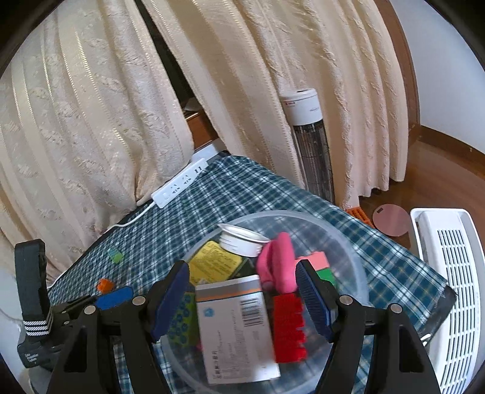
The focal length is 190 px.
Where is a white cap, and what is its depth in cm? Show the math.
Pixel: (236, 240)
Endpoints: (237, 254), (245, 228)
Apparent span = √((245 − 237)² + (254 − 228)²) = 27 px
Real span ≈ 3.0 cm
Depth = focal length × real span / apparent span = 190 × 3.0 / 27 = 21.1 cm
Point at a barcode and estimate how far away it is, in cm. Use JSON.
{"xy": [251, 313], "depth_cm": 14.7}
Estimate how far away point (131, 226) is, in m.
0.486
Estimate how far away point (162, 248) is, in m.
0.335
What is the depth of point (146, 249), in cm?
36.2
